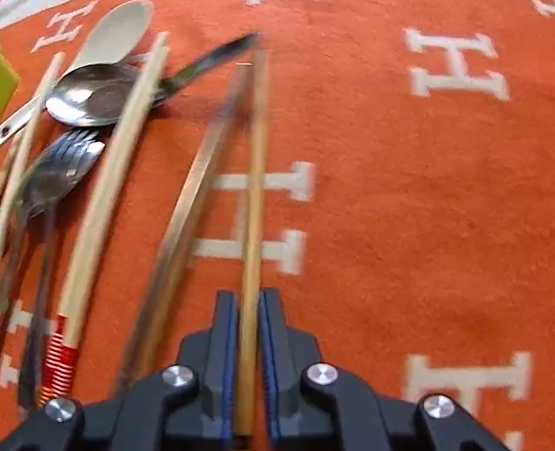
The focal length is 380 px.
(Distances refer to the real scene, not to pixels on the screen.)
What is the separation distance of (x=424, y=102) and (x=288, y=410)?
0.429 feet

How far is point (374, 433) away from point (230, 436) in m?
0.03

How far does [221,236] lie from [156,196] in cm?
3.6

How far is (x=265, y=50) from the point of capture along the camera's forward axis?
171mm

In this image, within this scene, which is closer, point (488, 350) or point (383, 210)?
point (488, 350)

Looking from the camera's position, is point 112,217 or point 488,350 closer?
point 488,350

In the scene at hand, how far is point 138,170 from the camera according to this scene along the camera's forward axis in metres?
0.16

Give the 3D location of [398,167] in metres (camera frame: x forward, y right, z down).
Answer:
(0.139, 0.046, -0.022)

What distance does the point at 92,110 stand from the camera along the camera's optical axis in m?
0.17

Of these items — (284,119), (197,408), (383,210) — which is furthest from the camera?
(284,119)

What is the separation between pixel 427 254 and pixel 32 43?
0.30 m

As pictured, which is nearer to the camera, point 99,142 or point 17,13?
point 99,142

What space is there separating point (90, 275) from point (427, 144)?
0.474 ft

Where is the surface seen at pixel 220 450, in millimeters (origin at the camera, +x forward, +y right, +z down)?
(67, -11, 46)

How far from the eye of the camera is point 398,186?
13.7 centimetres

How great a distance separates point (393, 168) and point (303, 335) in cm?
7.5

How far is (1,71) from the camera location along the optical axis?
0.19m

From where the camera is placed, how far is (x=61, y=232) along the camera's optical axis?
156 millimetres

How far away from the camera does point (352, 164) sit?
0.14 metres

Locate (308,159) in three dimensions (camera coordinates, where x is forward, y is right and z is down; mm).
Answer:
(147, 12, -26)

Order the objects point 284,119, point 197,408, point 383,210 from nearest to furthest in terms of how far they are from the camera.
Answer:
point 197,408 < point 383,210 < point 284,119

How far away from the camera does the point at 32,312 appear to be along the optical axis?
0.14m

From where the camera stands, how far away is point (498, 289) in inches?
4.60
